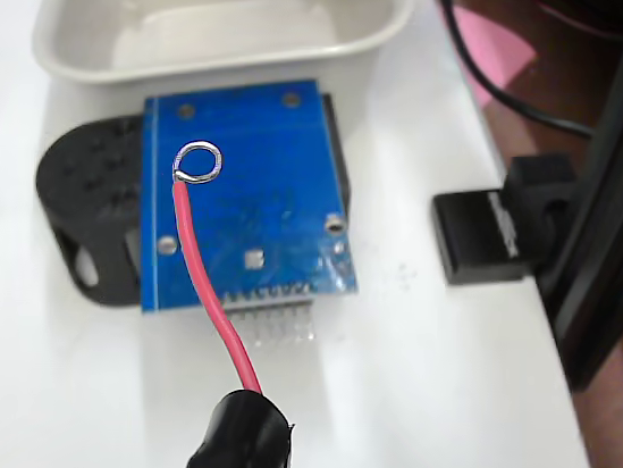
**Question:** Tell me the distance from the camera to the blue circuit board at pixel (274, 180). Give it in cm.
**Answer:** Looking through the camera, the blue circuit board at pixel (274, 180) is about 34.6 cm away.

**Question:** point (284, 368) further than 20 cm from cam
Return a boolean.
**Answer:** true

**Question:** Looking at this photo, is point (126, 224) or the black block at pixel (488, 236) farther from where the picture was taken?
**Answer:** Between the black block at pixel (488, 236) and point (126, 224), the one that lies farther from the camera is the black block at pixel (488, 236).

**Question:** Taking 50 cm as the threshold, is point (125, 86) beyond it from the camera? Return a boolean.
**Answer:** false

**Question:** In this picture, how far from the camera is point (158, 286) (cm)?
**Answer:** The camera's distance to point (158, 286) comes out to 31.4 cm.

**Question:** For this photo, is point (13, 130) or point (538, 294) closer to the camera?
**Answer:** Of point (13, 130) and point (538, 294), the camera is closer to point (538, 294).

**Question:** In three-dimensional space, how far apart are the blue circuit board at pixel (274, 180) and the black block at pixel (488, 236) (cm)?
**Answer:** The estimated distance from the black block at pixel (488, 236) to the blue circuit board at pixel (274, 180) is 13.0 cm.

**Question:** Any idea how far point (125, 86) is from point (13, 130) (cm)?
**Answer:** The distance of point (125, 86) from point (13, 130) is about 14.9 cm.

